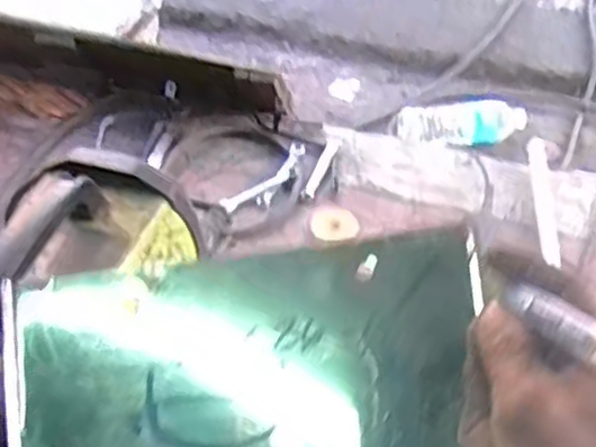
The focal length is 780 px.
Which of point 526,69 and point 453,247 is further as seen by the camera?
point 526,69

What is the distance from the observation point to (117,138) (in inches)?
52.89

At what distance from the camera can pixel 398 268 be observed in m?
0.399

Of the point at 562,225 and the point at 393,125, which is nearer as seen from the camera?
the point at 562,225

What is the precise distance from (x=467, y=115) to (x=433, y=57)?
25.1cm

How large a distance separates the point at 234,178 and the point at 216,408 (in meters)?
0.998

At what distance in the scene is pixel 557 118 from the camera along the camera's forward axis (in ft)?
5.463

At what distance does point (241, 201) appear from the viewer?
49.89 inches

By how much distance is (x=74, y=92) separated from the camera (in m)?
1.480

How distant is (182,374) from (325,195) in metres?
0.909

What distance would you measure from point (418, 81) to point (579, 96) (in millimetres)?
343

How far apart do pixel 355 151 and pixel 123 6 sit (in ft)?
2.149

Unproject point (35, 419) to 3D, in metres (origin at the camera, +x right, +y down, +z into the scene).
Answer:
(-0.126, 0.094, 0.370)

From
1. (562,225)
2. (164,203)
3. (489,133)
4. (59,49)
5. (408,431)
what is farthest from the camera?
(489,133)

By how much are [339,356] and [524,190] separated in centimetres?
98.3

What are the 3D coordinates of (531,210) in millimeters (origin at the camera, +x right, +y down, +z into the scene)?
(376, -19, 1268)

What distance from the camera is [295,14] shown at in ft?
6.368

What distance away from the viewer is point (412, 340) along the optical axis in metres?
0.388

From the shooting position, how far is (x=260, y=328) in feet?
1.269

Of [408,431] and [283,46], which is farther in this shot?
[283,46]

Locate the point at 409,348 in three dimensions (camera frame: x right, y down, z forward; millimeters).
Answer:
(56, 63, 387)

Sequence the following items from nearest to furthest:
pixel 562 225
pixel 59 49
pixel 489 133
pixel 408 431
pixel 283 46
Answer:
pixel 408 431, pixel 562 225, pixel 59 49, pixel 489 133, pixel 283 46

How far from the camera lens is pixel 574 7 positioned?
1871 mm
